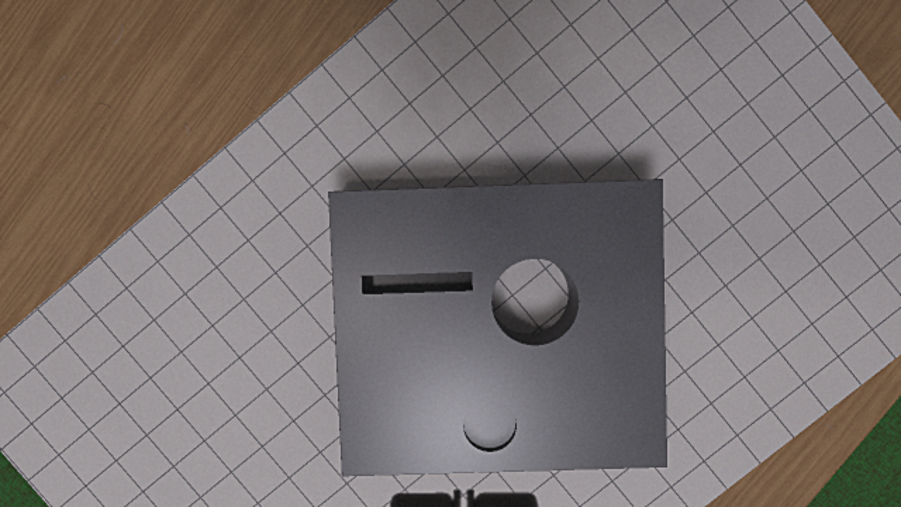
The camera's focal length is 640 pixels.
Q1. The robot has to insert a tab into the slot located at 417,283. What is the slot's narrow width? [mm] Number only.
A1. 9

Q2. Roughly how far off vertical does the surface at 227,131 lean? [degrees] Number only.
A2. 90

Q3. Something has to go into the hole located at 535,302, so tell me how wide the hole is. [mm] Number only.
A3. 40

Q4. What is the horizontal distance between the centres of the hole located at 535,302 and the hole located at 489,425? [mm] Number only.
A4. 62

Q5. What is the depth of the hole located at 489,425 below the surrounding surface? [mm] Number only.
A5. 5

